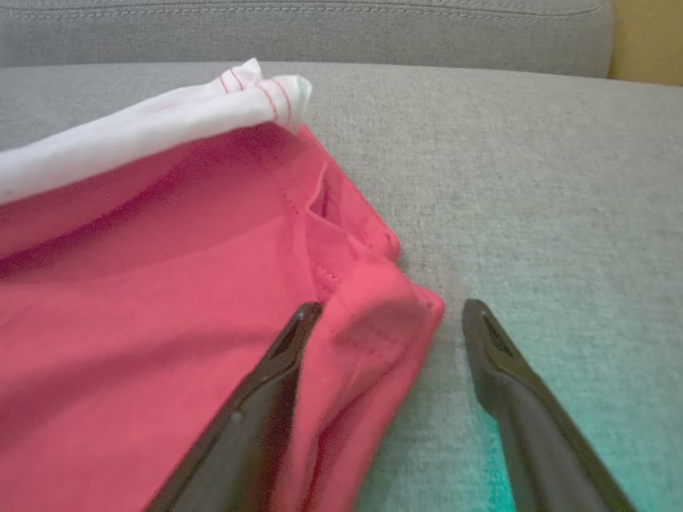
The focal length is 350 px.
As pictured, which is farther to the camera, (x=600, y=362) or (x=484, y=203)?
(x=484, y=203)

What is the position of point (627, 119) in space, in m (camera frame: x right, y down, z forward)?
(0.131, -0.064, 0.149)

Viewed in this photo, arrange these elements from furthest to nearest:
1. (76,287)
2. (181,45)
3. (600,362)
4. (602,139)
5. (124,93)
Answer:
(181,45) > (124,93) > (602,139) > (76,287) > (600,362)

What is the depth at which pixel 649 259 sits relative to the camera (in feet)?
0.35

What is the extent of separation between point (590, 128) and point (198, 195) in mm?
164

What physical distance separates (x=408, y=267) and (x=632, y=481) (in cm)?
8.2

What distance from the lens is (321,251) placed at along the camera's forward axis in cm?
11.1

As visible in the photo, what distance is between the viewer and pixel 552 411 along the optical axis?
63 mm

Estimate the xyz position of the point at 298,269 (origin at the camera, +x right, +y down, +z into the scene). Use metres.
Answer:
(-0.013, 0.005, 0.115)

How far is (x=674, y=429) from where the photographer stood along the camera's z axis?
8.0cm

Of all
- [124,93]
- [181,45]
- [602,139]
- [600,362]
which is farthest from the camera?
[181,45]

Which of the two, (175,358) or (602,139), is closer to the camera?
(175,358)

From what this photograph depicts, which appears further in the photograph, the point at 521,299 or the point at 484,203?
the point at 484,203

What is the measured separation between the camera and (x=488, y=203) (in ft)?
0.41

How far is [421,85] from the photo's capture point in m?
0.17

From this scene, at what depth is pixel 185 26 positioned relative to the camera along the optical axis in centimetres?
28.6

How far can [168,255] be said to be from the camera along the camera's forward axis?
0.410 feet

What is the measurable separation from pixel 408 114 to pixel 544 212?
71 millimetres

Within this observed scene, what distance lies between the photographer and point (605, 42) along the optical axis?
0.29 m

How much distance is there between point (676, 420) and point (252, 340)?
12.0cm

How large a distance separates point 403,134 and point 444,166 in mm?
24

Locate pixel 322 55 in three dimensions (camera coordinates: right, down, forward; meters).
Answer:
(-0.013, -0.152, 0.282)
